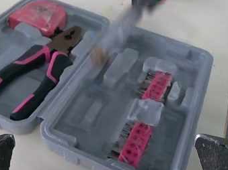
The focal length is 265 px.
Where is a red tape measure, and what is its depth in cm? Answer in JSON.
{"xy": [35, 12], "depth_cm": 31.9}
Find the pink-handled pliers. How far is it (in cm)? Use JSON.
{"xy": [48, 84], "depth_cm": 25.1}
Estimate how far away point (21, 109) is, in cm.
22.7
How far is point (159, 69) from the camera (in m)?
0.281
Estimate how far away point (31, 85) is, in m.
0.254
